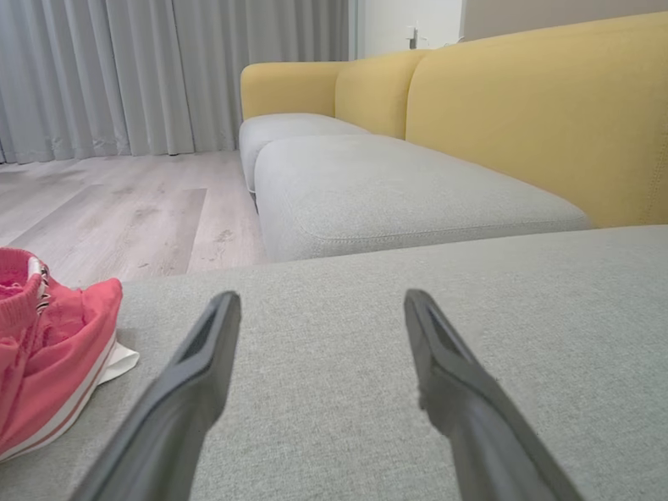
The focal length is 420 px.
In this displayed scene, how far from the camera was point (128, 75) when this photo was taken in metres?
3.226

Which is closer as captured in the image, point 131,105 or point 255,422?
point 255,422

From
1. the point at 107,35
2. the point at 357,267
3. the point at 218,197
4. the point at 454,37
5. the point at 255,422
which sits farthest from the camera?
the point at 107,35

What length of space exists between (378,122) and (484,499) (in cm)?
199.9

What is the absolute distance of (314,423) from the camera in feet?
0.754

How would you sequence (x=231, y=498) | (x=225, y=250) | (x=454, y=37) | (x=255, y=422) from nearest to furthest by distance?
(x=231, y=498)
(x=255, y=422)
(x=225, y=250)
(x=454, y=37)

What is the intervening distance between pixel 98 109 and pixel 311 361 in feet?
12.235

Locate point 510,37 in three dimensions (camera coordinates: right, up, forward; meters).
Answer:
(0.471, 0.568, 1.131)

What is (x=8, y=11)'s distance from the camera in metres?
2.914

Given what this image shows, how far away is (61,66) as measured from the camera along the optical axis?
121.89 inches

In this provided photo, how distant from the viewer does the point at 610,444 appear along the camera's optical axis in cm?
21.8

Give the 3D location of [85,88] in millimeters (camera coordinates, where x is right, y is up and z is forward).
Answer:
(-1939, 1271, 3187)

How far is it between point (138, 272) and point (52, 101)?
8.938 feet

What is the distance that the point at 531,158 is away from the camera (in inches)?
38.61

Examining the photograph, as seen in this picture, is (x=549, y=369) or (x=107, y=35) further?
(x=107, y=35)

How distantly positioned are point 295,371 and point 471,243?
32.9cm

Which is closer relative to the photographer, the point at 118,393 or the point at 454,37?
the point at 118,393

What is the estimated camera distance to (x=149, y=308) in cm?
35.7

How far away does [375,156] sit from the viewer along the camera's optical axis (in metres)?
1.083

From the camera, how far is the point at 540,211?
2.424 ft

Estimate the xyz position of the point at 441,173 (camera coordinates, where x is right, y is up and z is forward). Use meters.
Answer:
(0.231, 0.167, 0.909)

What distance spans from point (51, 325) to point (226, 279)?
7.54 inches

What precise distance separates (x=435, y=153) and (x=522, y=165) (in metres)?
0.268
